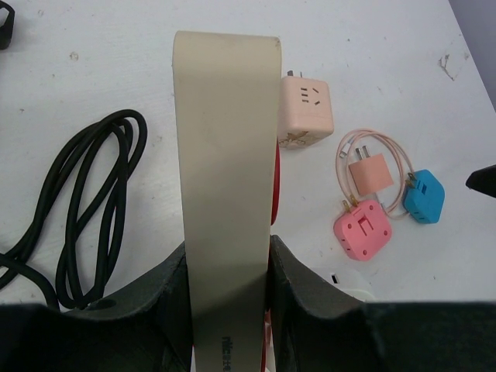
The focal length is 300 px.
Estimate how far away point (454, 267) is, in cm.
42.6
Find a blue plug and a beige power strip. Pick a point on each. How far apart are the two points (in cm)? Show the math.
Blue plug: pixel (424, 197), depth ≈ 39.7 cm
Beige power strip: pixel (226, 74), depth ≈ 7.6 cm
Difference across the image ≈ 23.7 cm
Depth difference = 39.7 − 7.6 = 32.1 cm
Distance = √(difference across the image² + depth difference²) = √(23.7² + 32.1²) = 39.9 cm
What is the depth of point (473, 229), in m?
0.46
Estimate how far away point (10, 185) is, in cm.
23.8
